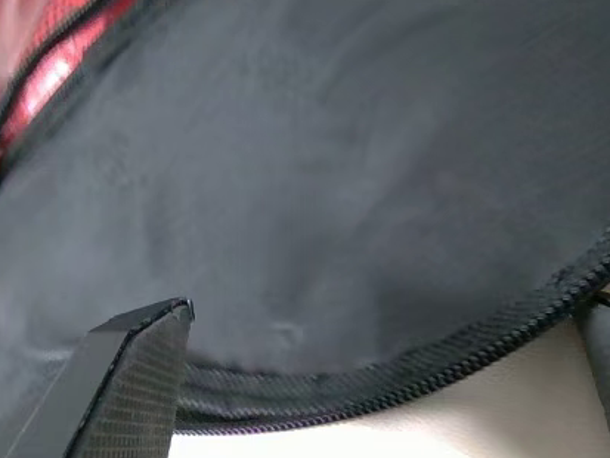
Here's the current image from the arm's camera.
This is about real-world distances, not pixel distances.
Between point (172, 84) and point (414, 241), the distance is 0.097 metres.
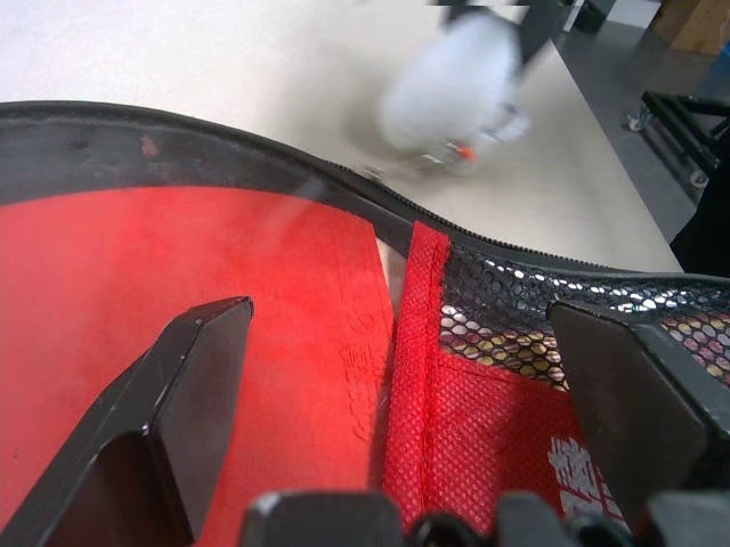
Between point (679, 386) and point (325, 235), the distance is 0.093 metres.
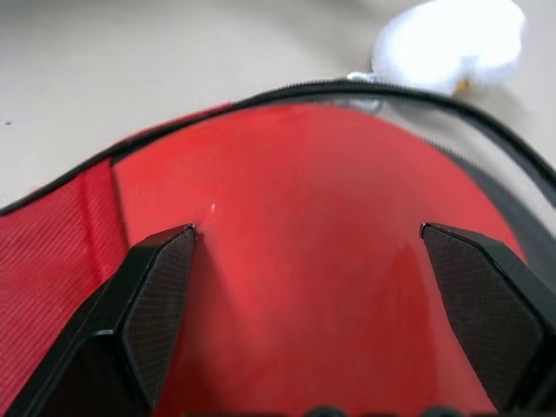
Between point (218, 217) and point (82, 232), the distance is 0.041 metres.
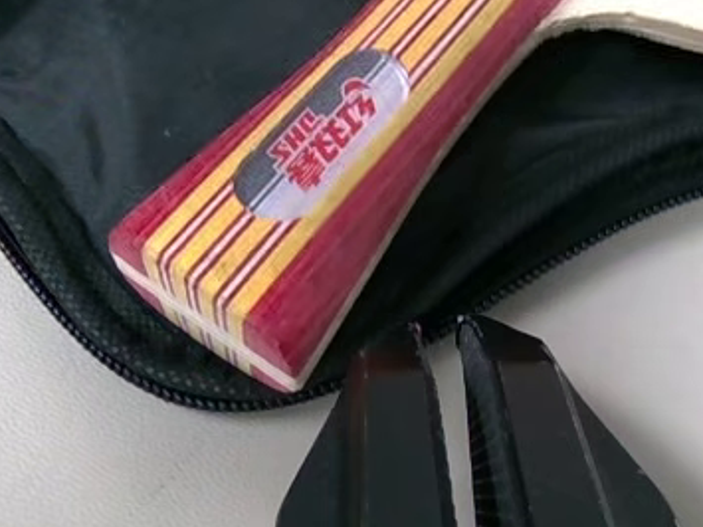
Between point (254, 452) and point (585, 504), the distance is 0.062 metres.
